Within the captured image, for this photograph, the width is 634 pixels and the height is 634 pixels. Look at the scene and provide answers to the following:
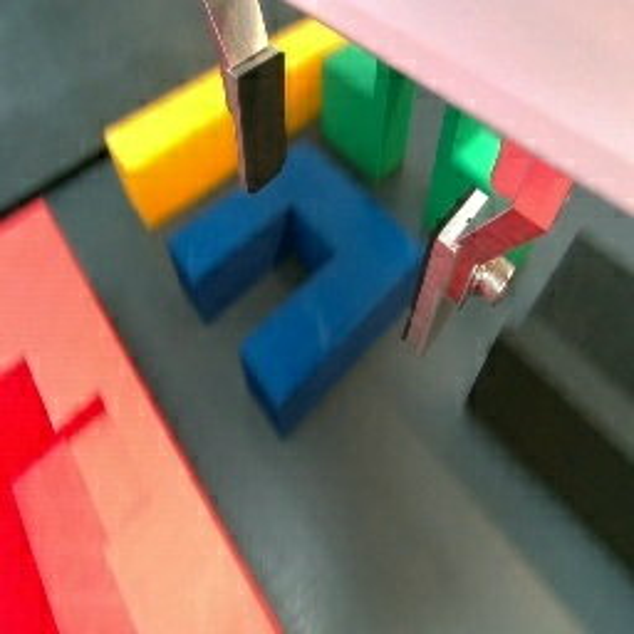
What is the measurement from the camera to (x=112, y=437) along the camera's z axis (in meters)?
0.146

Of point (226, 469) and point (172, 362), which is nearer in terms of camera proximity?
point (226, 469)

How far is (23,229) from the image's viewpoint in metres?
0.182

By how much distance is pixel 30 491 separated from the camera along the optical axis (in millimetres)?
173

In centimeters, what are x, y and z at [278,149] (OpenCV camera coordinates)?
(-1.3, -5.3, 16.0)

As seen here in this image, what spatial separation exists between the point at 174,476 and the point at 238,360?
0.281 ft

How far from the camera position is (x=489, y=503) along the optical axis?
0.175 metres

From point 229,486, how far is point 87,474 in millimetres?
62

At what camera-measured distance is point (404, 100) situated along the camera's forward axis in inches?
9.81

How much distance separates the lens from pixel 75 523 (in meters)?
0.166

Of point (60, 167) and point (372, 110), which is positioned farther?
point (60, 167)

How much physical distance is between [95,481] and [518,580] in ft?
0.560

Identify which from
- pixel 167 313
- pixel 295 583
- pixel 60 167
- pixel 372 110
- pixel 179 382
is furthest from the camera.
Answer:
pixel 60 167

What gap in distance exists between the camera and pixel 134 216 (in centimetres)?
26.4

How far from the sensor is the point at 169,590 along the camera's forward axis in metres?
0.114

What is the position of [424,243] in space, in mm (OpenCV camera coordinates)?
(73, -36, 247)

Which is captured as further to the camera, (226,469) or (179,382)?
(179,382)

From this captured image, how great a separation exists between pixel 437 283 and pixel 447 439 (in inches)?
4.10

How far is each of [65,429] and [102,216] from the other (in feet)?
0.519

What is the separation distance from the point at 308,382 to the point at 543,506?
11.5 centimetres

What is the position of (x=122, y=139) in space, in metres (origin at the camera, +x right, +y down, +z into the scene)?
(-0.117, -0.085, 0.242)

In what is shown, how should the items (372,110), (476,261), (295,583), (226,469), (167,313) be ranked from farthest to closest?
(372,110), (167,313), (226,469), (295,583), (476,261)

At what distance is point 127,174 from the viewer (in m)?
0.233
